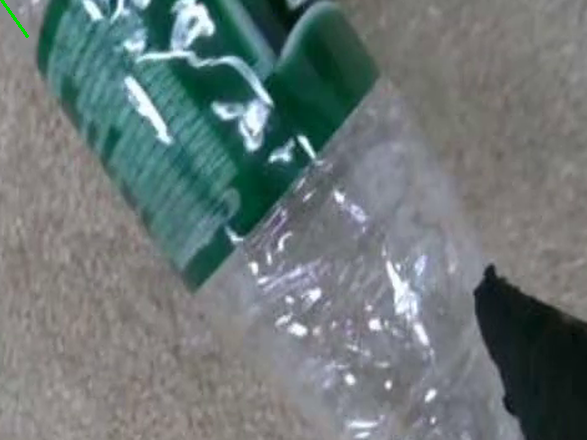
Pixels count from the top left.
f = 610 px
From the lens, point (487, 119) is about 17.6 cm away.
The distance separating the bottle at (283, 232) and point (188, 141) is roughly 2.4 cm.
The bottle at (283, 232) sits 12.6 cm from the camera.
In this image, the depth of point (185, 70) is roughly 11.9 cm.
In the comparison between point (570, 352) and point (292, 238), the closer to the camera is point (570, 352).
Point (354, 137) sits 12.9 cm from the camera.
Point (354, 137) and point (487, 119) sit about 6.2 cm from each other.
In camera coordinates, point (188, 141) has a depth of 12.1 cm.
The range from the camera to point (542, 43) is 17.6 cm.
